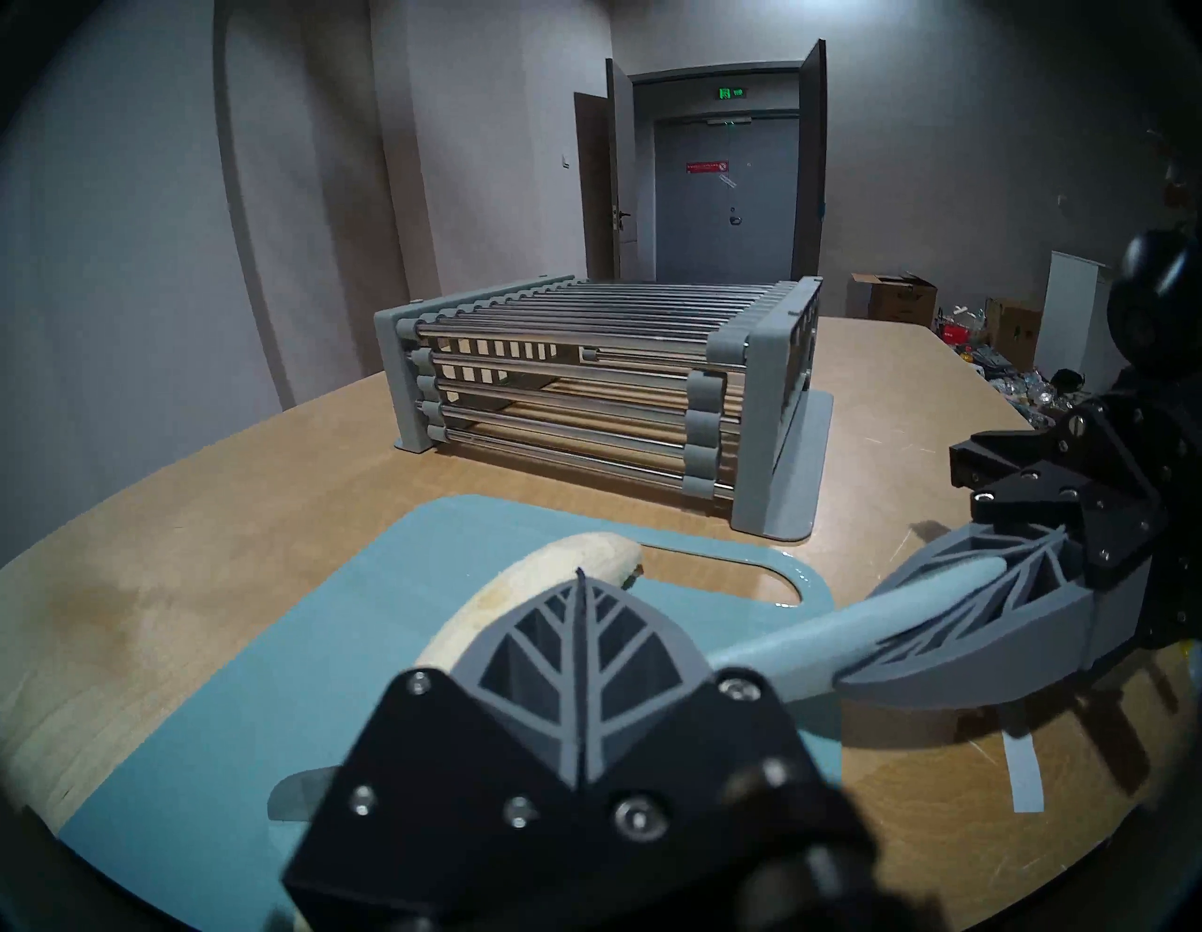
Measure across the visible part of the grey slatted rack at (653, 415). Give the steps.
Actual size: about 30.3 cm
Edge pixels: (394, 405), (832, 409)
Size in pixels = sqrt((832 - 394)^2 + (409 - 405)^2) = 438 px
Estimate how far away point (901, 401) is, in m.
0.34
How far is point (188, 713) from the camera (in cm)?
12.1
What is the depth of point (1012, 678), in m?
0.08
